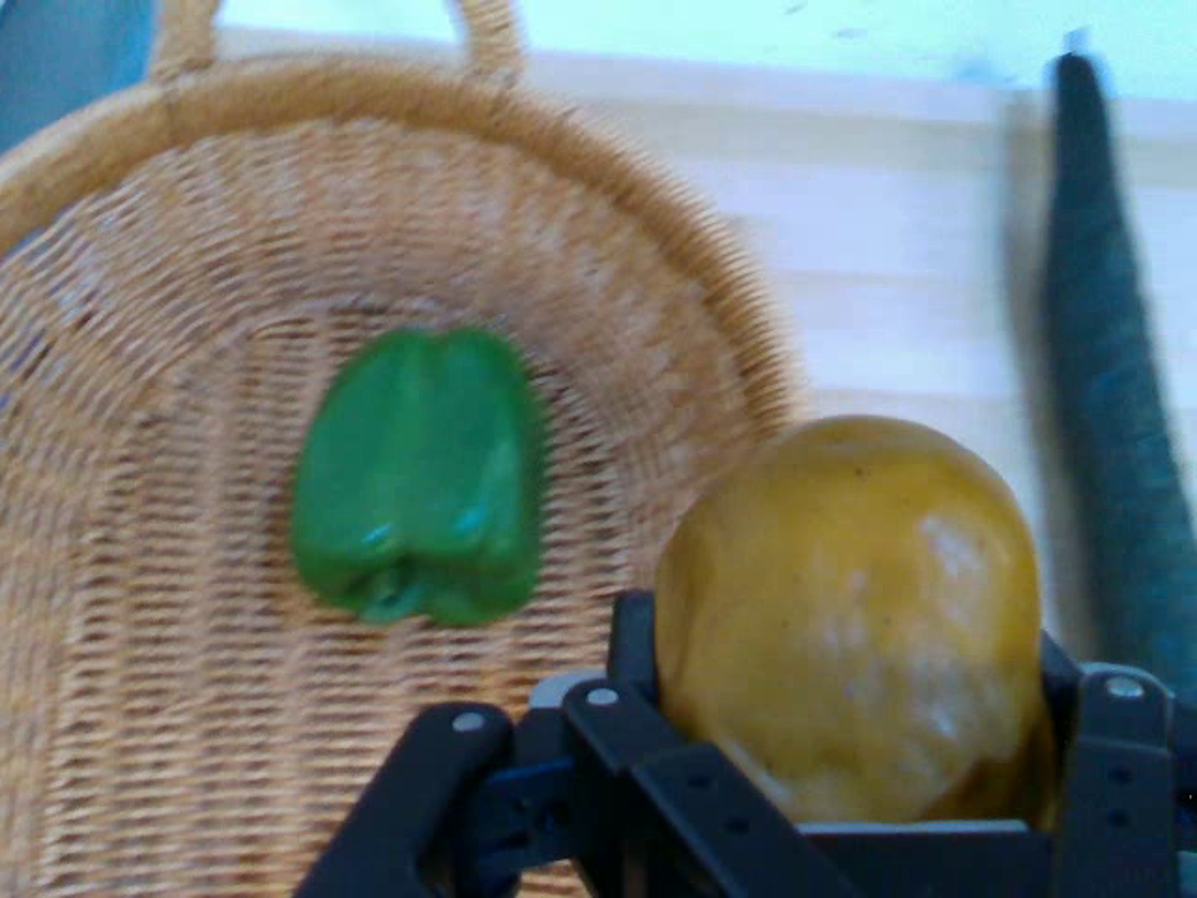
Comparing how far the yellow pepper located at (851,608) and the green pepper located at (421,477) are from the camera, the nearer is the yellow pepper.
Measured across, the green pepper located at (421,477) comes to 7.0 cm.
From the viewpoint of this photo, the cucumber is 38.4 cm away.
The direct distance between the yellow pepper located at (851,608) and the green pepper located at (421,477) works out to 18.5 cm.
